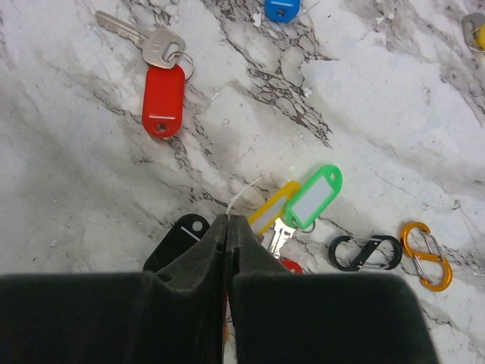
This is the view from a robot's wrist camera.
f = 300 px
[request] Suppose someone at the camera is told the orange clip is leftward of the yellow tag located at (271, 210). Were they told the truth?
[reply] no
[request] A tight bounding box around the green tag located at (315, 195) must grow to also include the silver key located at (154, 42). Which side edge has to be pushed outward, the left or right one?
[reply] left
[request] If the orange clip tows the green tag located at (315, 195) behind it, which way is the pair heading in the image, left or right?
[reply] right
[request] A graduated filter darkens the photo progressively toward its bottom edge. Which of the red-tagged key located at (162, 111) or the orange clip gets darkened more?
[reply] the orange clip
[request] Is pulling the red-tagged key located at (162, 111) to the right in the photo a way to move it away from the yellow tag located at (271, 210)?
[reply] no
[request] If someone blew on the red-tagged key located at (162, 111) from the side facing the middle of the photo, which way would it drift in the image, left or right?
[reply] left
